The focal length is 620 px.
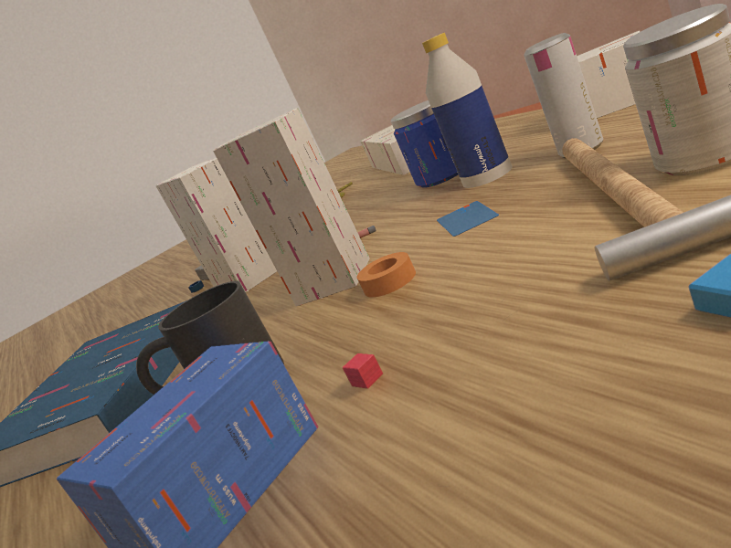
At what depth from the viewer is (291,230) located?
2.123 feet

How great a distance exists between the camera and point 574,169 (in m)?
0.696

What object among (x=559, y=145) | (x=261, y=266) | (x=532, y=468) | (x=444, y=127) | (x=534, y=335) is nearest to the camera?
(x=532, y=468)

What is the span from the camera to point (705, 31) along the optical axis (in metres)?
0.491

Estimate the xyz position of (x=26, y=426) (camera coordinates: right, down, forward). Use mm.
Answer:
(-326, 147, 600)

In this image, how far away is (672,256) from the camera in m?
0.423

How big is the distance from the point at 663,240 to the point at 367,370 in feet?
0.724

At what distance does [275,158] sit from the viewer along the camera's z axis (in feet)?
2.026

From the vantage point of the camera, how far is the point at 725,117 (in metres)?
0.510

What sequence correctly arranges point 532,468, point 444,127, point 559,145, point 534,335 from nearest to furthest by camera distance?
point 532,468 → point 534,335 → point 559,145 → point 444,127

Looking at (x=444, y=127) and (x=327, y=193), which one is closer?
(x=327, y=193)

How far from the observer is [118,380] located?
60.5 cm

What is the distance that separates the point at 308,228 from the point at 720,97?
15.13 inches

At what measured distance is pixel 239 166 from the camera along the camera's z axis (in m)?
0.629

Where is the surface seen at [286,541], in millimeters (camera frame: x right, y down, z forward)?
(-43, 145, 340)

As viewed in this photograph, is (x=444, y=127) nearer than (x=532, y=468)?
No

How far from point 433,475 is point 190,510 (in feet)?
0.451

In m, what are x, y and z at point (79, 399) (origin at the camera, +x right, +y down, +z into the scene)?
(-0.277, 0.122, 0.605)

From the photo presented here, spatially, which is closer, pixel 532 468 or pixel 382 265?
pixel 532 468

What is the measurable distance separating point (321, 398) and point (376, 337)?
3.16 inches

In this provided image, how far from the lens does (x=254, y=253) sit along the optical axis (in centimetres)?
83.4

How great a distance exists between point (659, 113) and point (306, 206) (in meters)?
0.333

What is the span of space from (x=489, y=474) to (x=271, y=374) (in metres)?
0.157
